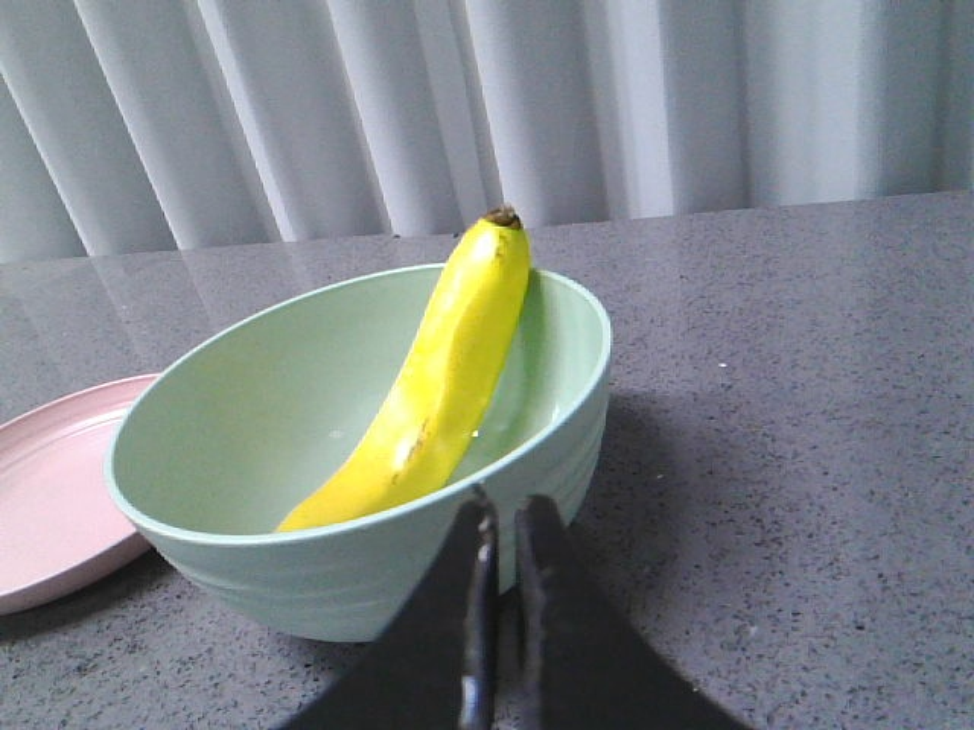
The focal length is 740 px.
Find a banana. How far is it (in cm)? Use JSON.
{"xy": [417, 437], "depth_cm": 32.2}
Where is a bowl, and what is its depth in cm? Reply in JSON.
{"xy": [248, 422], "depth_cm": 36.2}
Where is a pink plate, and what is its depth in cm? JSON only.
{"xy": [66, 536], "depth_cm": 39.8}
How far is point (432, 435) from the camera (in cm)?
32.2
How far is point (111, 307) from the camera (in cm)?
72.8
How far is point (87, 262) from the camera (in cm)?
89.6
